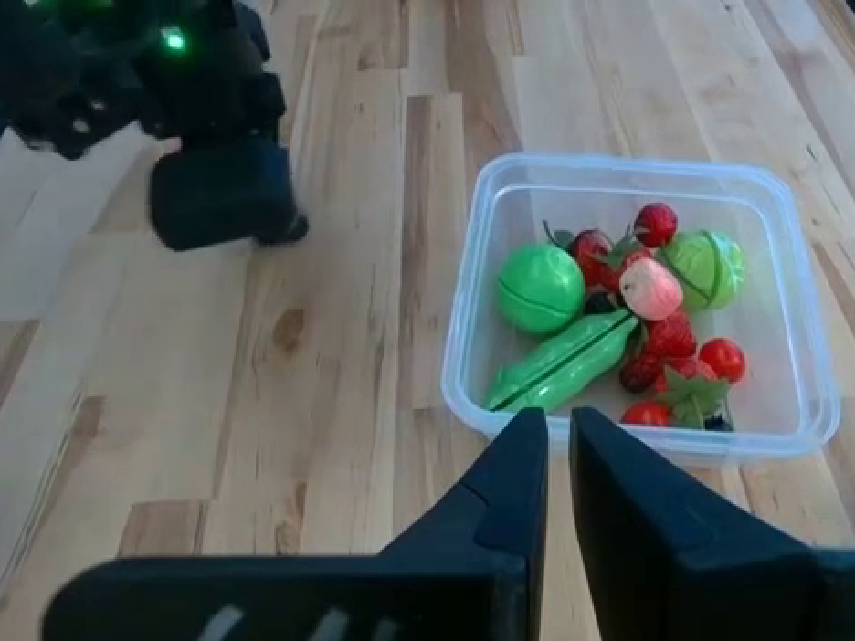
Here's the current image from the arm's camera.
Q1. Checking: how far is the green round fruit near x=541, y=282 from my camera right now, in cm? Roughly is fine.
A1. Approximately 36 centimeters.

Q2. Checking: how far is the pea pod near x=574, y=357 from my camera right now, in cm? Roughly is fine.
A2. Approximately 34 centimeters.

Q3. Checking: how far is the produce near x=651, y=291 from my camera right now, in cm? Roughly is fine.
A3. Approximately 33 centimeters.

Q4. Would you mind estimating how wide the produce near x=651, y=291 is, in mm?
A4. Something like 37 millimeters.

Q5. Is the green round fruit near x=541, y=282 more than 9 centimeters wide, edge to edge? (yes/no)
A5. no

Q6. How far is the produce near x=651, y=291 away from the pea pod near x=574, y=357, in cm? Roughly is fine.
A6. Somewhere around 6 centimeters.

